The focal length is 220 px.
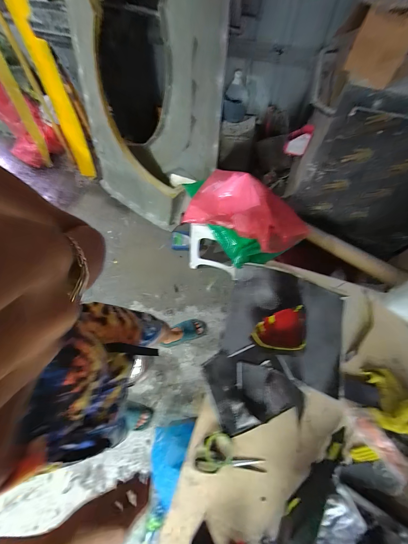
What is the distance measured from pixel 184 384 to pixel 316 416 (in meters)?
0.65

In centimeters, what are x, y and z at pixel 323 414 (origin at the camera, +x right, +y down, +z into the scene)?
(41.9, 50.0, 77.2)

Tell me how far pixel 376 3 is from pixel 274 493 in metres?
1.54

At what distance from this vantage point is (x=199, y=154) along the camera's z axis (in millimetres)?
1249

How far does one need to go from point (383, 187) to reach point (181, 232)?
3.648 feet

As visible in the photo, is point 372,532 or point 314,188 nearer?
point 372,532

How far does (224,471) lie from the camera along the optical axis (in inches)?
28.85

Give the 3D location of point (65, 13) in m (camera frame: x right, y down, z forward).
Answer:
(-0.626, -1.163, 0.992)

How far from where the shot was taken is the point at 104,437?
508 mm

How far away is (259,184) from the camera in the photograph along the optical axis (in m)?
1.01

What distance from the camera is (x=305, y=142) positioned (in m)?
1.18

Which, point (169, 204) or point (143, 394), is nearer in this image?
point (143, 394)

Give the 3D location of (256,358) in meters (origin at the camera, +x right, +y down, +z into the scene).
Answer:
(0.204, 0.335, 0.854)

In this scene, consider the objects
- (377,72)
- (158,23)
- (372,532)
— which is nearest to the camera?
(372,532)

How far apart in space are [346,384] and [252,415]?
369mm

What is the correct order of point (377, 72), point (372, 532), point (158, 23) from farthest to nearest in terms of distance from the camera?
point (158, 23) → point (377, 72) → point (372, 532)

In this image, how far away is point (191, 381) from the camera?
1185 millimetres

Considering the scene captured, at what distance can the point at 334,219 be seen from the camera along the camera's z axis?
130.9 cm

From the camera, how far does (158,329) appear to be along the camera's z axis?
758 mm

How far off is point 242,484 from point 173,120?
1.64 m

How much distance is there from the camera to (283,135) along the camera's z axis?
145.4cm

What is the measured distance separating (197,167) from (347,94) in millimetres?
743

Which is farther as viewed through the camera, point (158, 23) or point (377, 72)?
point (158, 23)
